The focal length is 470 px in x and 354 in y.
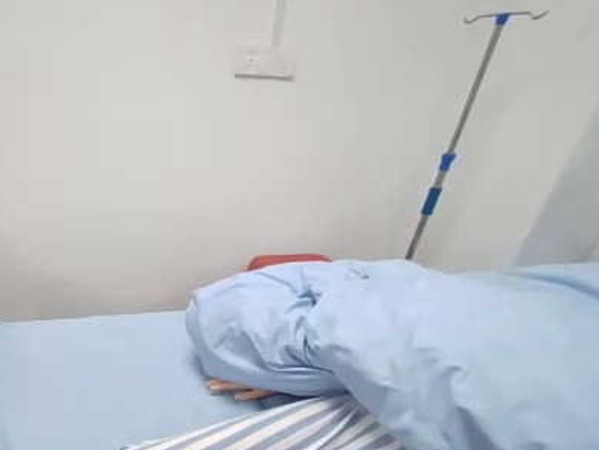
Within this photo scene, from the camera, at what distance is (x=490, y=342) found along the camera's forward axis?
0.554 metres

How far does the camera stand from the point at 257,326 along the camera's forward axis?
2.437 feet

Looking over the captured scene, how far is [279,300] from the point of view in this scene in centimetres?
77.4

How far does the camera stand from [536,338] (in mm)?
563

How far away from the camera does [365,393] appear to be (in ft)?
1.929

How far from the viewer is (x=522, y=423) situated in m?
0.440

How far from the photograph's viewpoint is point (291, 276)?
88.7 centimetres

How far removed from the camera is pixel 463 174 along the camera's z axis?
1678 millimetres
